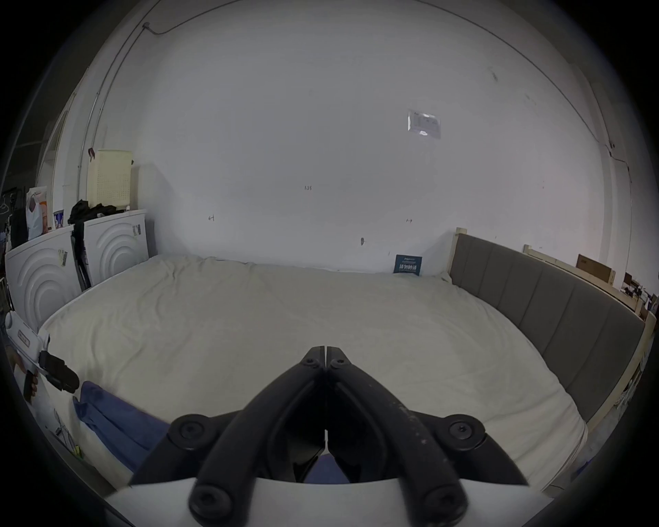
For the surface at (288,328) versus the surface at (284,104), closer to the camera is the surface at (288,328).
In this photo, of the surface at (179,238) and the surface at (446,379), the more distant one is the surface at (179,238).
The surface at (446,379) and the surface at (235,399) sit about 0.484 meters from each other.
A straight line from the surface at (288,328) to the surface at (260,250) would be 0.734 meters long.
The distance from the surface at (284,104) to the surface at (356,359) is 1.328 meters.
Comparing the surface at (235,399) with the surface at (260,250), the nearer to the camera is the surface at (235,399).
